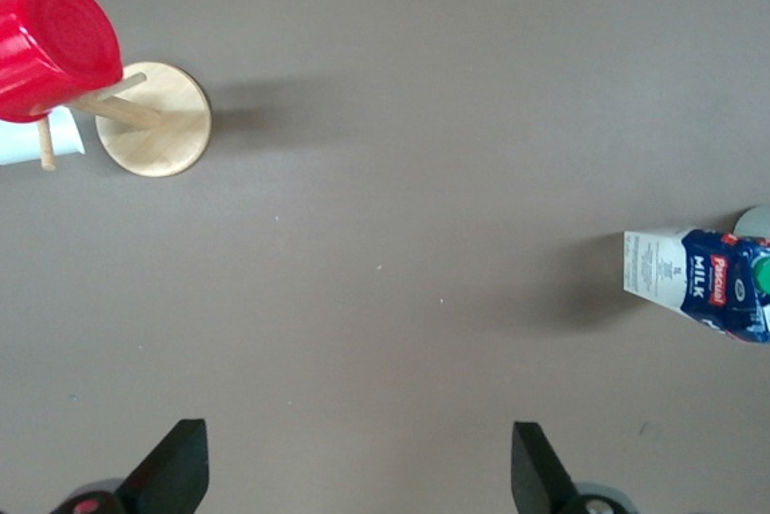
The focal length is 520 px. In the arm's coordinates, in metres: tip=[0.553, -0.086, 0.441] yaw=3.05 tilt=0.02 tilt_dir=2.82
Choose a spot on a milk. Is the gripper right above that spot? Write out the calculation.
Milk: at (717, 283)
Spot straight below the gripper: (378, 274)
Error right in the picture ≈ 0.305 m
Error up in the picture ≈ 0.005 m
Picture right, in the arm's axes = (cos(yaw), sin(yaw)) = (cos(3.05), sin(3.05)) = (-0.996, 0.091)
Picture up, in the arm's axes = (-sin(yaw), cos(yaw)) = (-0.091, -0.996)
Move = error right × picture right + error up × picture up = 0.305 × (-0.996, 0.091) + 0.005 × (-0.091, -0.996) = (-0.304, 0.023) m
Target = tip + move = (0.553, -0.086) + (-0.304, 0.023) = (0.249, -0.063) m
Length of the move = √((-0.304)² + 0.023²) = 0.305 m
Lined up (within 0.02 m)? 0.305 ≥ 0.02, so no
